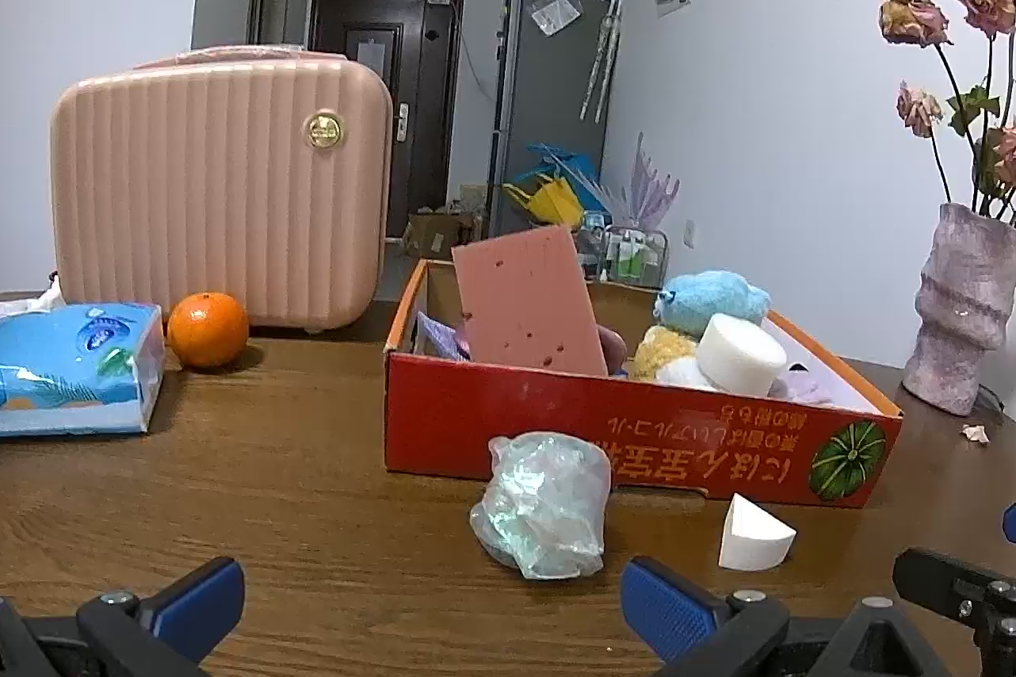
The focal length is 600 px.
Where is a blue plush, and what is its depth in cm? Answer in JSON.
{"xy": [685, 306], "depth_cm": 39.1}
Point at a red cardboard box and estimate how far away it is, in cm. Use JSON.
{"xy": [721, 445], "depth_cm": 30.6}
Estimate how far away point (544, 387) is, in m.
0.295
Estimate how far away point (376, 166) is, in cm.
44.6
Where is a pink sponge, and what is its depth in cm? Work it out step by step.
Pixel: (523, 292)
Edges: (464, 323), (589, 298)
Size in pixels = sqrt((589 - 464)^2 + (323 - 298)^2) = 127 px
True size: about 6.9 cm
Distance = focal length * true size / size in pixels = 600 * 6.9 / 127 = 32.6 cm
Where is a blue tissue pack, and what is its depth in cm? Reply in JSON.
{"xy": [74, 367], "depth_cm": 31.1}
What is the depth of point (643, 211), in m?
2.229
